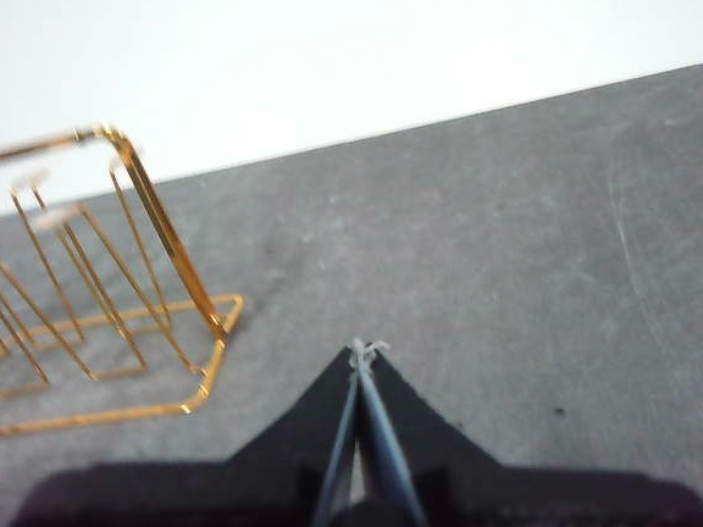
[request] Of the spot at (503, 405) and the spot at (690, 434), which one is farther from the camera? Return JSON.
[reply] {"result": "spot at (503, 405)"}
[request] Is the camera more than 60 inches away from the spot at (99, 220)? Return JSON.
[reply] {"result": false}
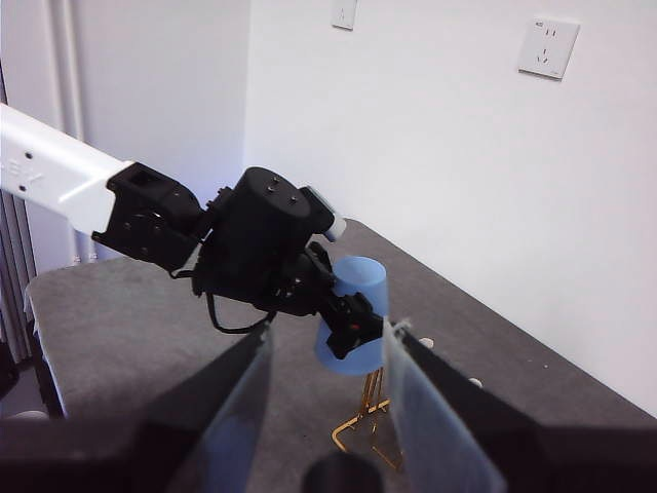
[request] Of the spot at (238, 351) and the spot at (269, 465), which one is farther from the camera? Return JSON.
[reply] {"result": "spot at (269, 465)"}
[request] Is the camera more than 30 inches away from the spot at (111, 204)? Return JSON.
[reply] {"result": false}
